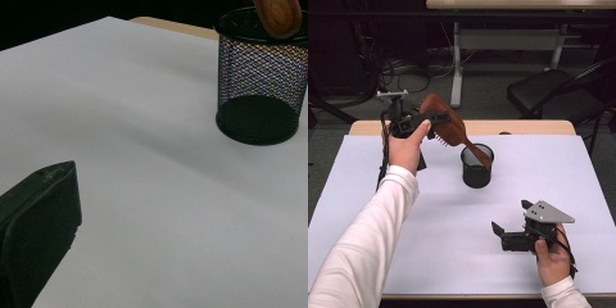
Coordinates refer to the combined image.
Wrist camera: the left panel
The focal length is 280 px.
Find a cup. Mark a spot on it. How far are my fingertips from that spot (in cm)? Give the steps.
Where the fingertips would meet: at (210, 169), depth ≈ 11.2 cm
Cup: at (263, 77), depth ≈ 21.7 cm
Forward = object depth - fingertip depth = 21.7 - 11.2 = 10.5 cm
Right of the fingertips ≈ 5.0 cm
Down from the fingertips ≈ -6.6 cm
Total distance = √(forward² + right² + down²) = √(10.5² + 5.0² + (-6.6)²) = 13.4 cm
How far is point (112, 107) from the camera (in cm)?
31.9
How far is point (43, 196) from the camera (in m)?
0.065
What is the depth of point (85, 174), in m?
0.238
